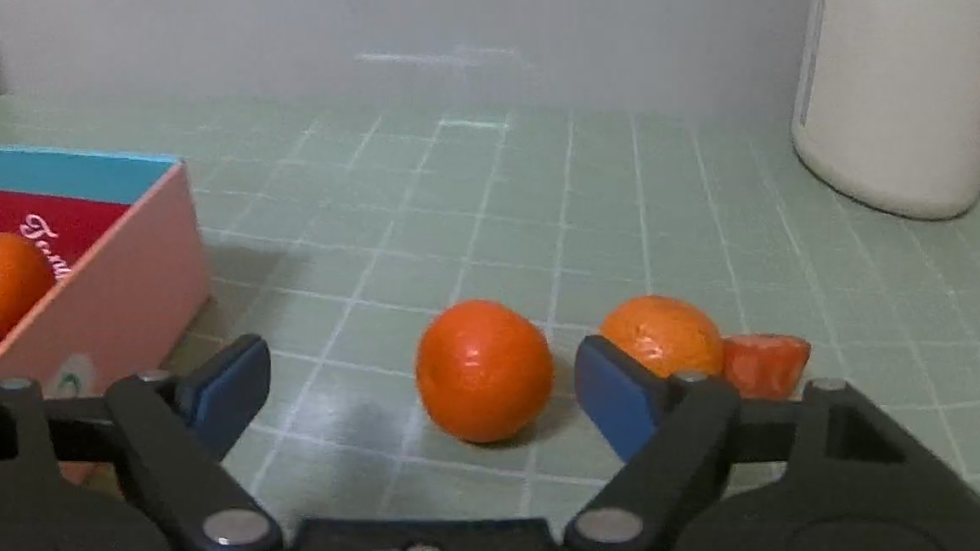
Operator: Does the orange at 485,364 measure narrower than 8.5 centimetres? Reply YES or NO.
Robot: YES.
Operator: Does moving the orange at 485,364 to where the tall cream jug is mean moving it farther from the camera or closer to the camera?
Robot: Farther.
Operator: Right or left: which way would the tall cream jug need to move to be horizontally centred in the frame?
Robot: Left.
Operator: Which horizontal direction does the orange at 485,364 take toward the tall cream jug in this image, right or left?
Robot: Right.
